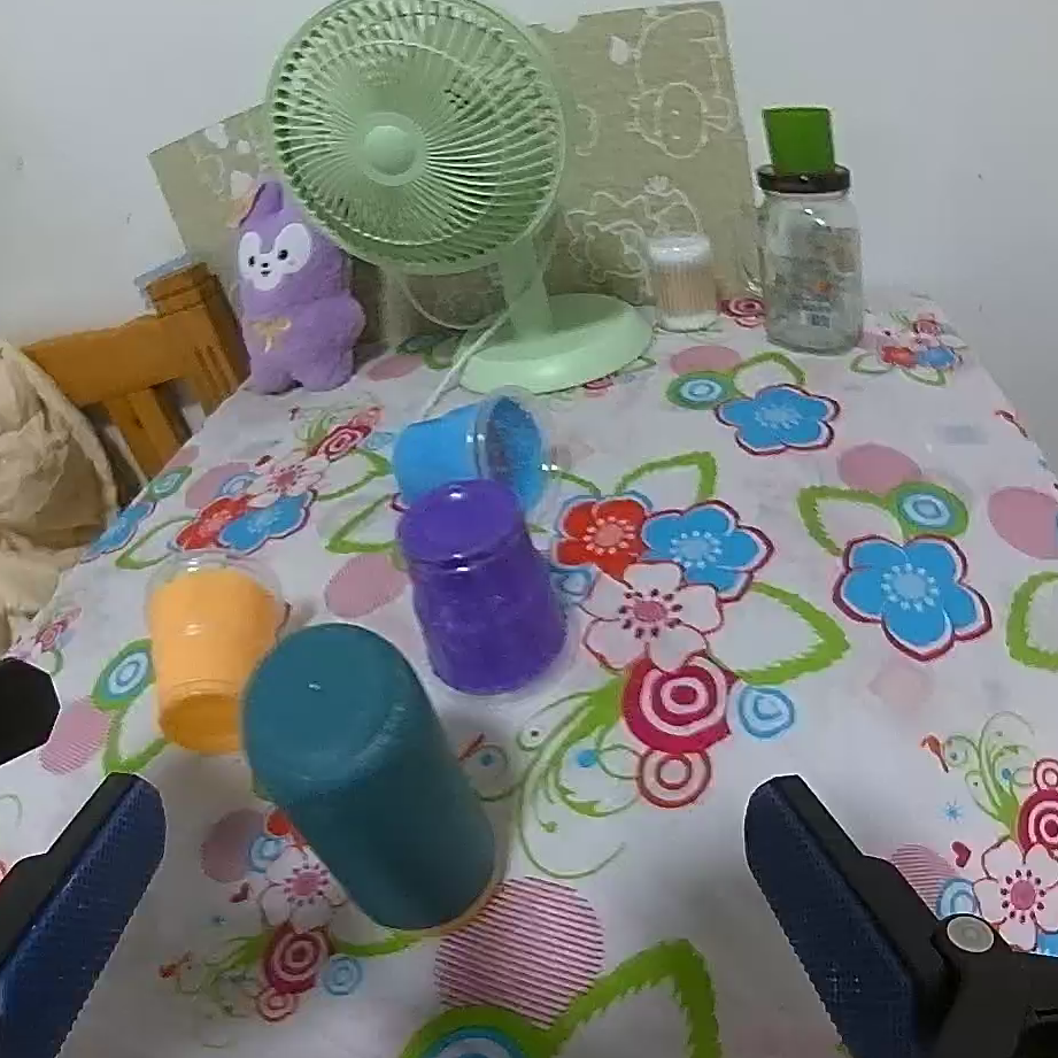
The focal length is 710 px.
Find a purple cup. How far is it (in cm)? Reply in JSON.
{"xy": [487, 605], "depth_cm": 28.6}
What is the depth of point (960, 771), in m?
0.213
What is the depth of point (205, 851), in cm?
28.9
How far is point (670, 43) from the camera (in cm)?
45.1
